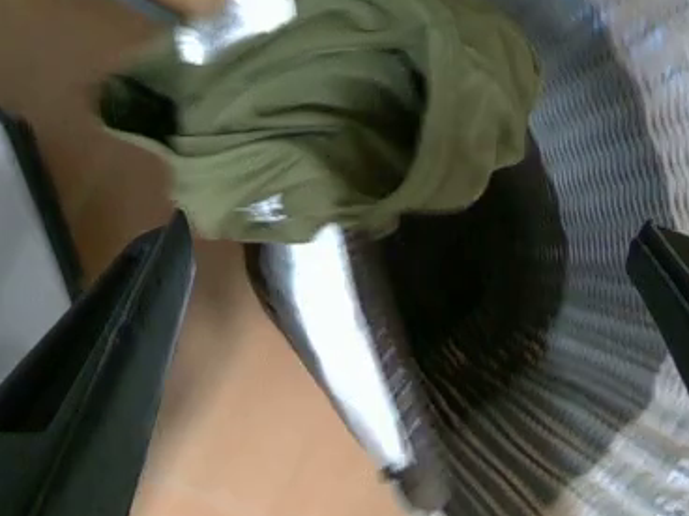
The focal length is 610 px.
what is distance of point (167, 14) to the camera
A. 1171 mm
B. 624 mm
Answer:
B.
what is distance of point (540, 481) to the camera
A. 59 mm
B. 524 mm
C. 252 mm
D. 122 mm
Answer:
B.
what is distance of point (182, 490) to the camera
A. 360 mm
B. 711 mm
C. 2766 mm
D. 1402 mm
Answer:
B.
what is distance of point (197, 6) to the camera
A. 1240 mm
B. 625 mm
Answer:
B.
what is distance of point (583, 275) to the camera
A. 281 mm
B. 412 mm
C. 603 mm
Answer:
C.
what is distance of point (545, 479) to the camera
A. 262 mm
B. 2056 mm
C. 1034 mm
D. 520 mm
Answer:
D.
